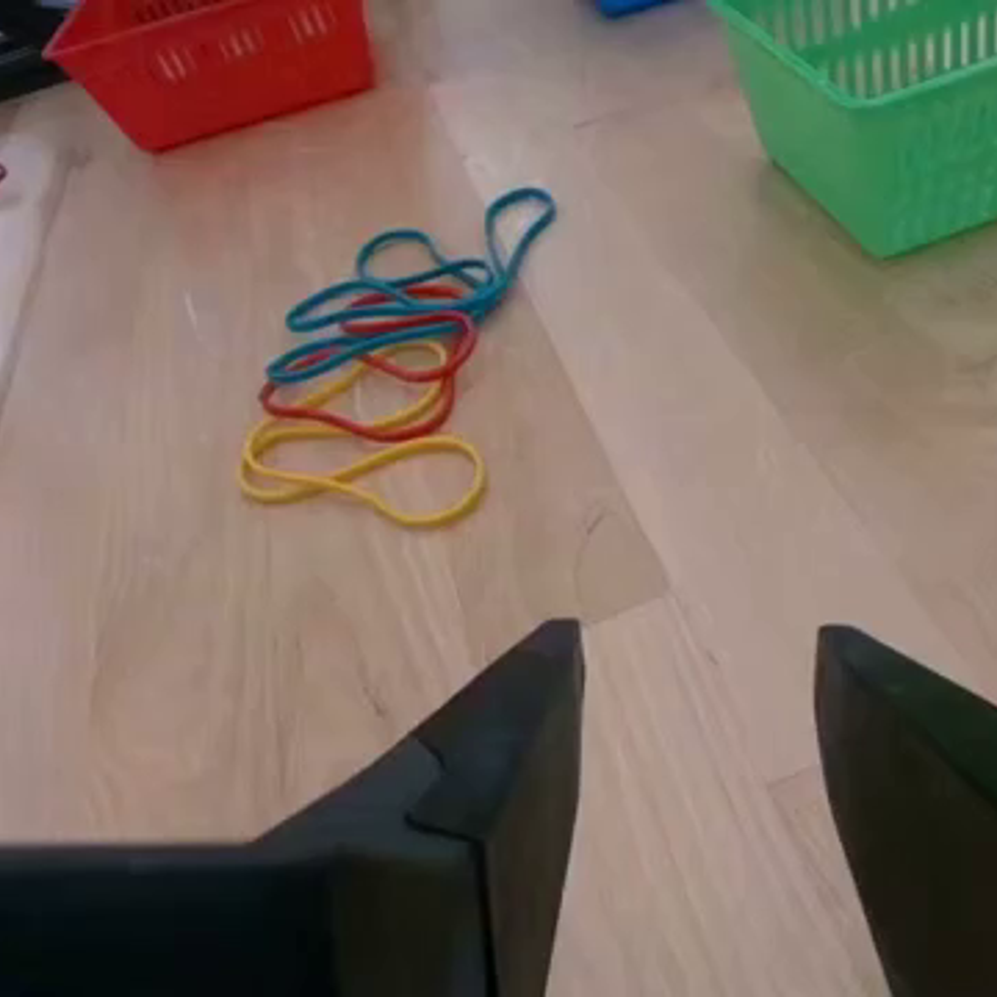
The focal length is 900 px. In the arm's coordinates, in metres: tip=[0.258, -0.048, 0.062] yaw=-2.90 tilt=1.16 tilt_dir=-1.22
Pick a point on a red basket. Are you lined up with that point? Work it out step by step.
Red basket: pixel (195, 67)
Where the gripper would land, going straight down: (772, 882)
Error right in the picture ≈ -0.223 m
Error up in the picture ≈ 0.379 m
Picture right, in the arm's axes = (cos(yaw), sin(yaw)) = (cos(-2.90), sin(-2.90)) = (-0.971, -0.239)
Picture up, in the arm's axes = (-sin(yaw), cos(yaw)) = (0.239, -0.971)
Move = error right * picture right + error up * picture up = -0.223 * (-0.971, -0.239) + 0.379 * (0.239, -0.971) = (0.307, -0.315) m
New position = tip + move = (0.258, -0.048) + (0.307, -0.315) = (0.565, -0.363) m
Length of the move = sqrt(0.307^2 + (-0.315)^2) = 0.440 m
Lined up (within 0.02 m)? 0.440 >= 0.02, so no
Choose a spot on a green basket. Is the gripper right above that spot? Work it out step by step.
Green basket: pixel (945, 109)
Where the gripper would land, going straight down: (772, 882)
Error right in the picture ≈ 0.070 m
Error up in the picture ≈ 0.168 m
Picture right, in the arm's axes = (cos(yaw), sin(yaw)) = (cos(-2.90), sin(-2.90)) = (-0.971, -0.239)
Picture up, in the arm's axes = (-sin(yaw), cos(yaw)) = (0.239, -0.971)
Move = error right * picture right + error up * picture up = 0.070 * (-0.971, -0.239) + 0.168 * (0.239, -0.971) = (-0.028, -0.180) m
New position = tip + move = (0.258, -0.048) + (-0.028, -0.180) = (0.230, -0.228) m
Length of the move = sqrt((-0.028)^2 + (-0.180)^2) = 0.182 m
Lined up (within 0.02 m)? 0.182 >= 0.02, so no
